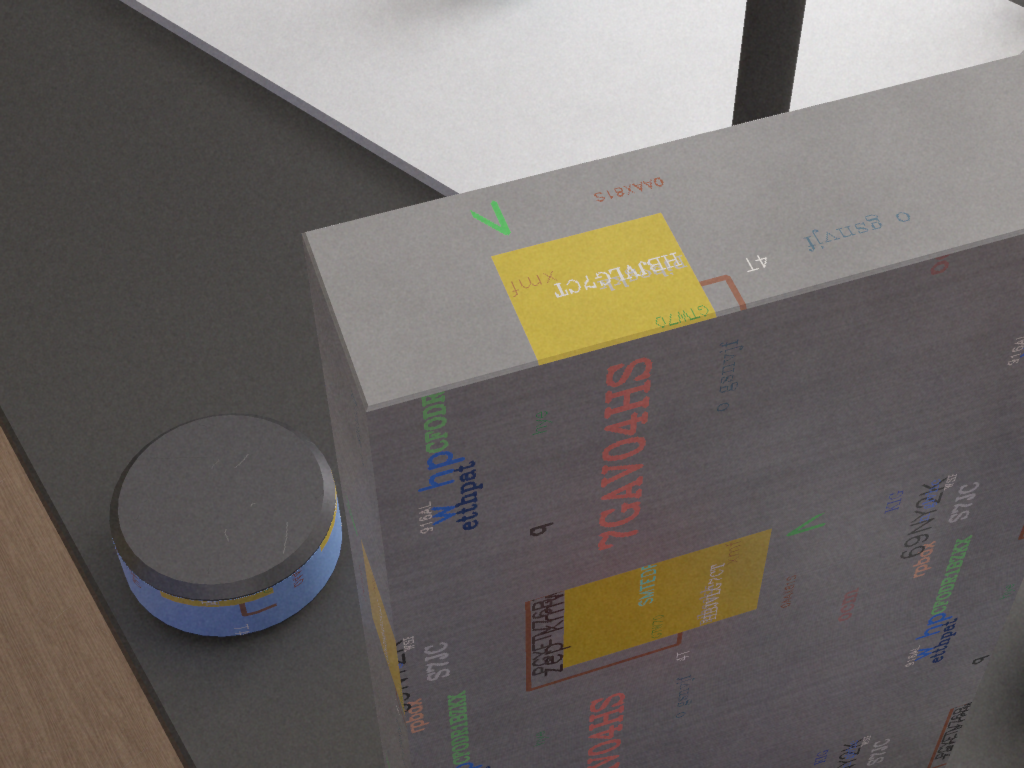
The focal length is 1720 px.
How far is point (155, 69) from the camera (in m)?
0.847
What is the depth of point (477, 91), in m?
0.823
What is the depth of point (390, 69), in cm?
83.4
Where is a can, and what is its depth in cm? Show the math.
Pixel: (227, 524)
Endpoints: (200, 418), (253, 632)
Apparent size = sqrt((253 - 200)**2 + (632 - 418)**2) = 220 px
Physical size ~ 8.7 cm
Distance from the camera = focal length * physical size / apparent size = 1720 * 8.7 / 220 = 68.0 cm
